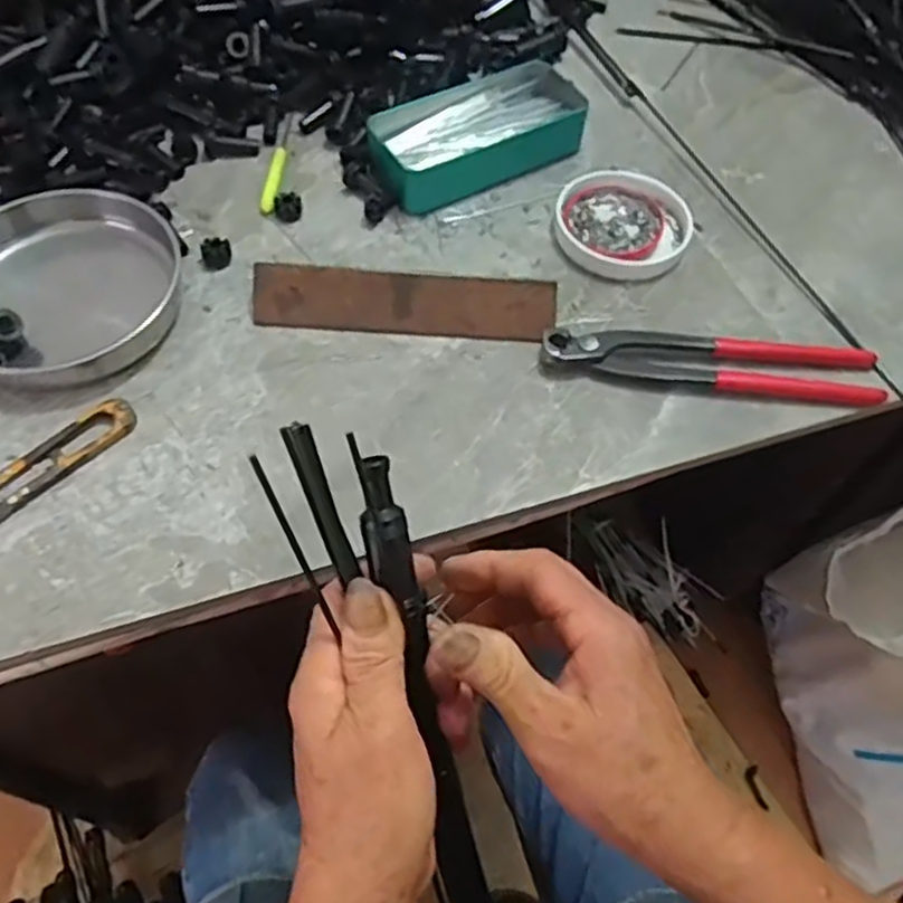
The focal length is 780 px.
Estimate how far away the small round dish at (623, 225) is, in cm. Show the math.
Edge pixels: (552, 227), (694, 227)
Physical size parallel to the image plane: about 9.4 cm
Apparent size = 694 - 552 = 142 px
Depth = focal length * physical size / apparent size = 780 * 9.4 / 142 = 51.6 cm
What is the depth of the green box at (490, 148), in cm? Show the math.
Edge pixels: (377, 175), (582, 93)
Physical size parallel to the image plane: about 15.5 cm
Apparent size = sqrt((582 - 377)^2 + (175 - 93)^2) = 221 px
Depth = focal length * physical size / apparent size = 780 * 15.5 / 221 = 54.7 cm
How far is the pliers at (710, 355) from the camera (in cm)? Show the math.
Edge pixels: (542, 359), (884, 390)
Physical size parallel to the image plane: about 20.1 cm
Apparent size = sqrt((884 - 542)^2 + (390 - 359)^2) = 343 px
Depth = focal length * physical size / apparent size = 780 * 20.1 / 343 = 45.7 cm
